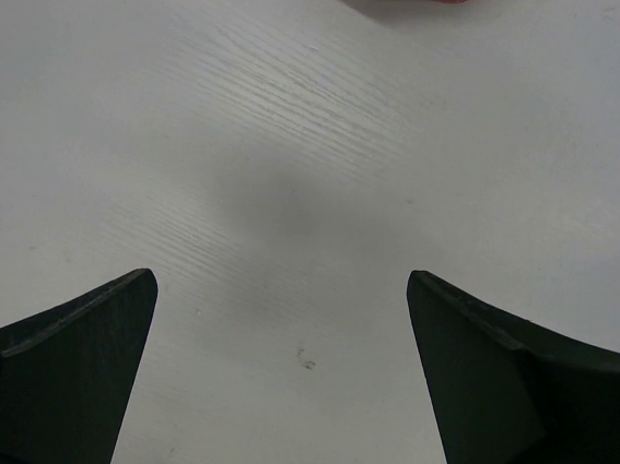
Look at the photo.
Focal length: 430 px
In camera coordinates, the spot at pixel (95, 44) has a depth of 9.6 in.
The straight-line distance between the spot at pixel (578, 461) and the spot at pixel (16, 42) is 12.2 in.
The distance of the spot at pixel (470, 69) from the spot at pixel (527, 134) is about 2.2 in.
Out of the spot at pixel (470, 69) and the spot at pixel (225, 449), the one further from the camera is the spot at pixel (225, 449).
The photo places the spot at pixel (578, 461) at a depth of 2.6 in.
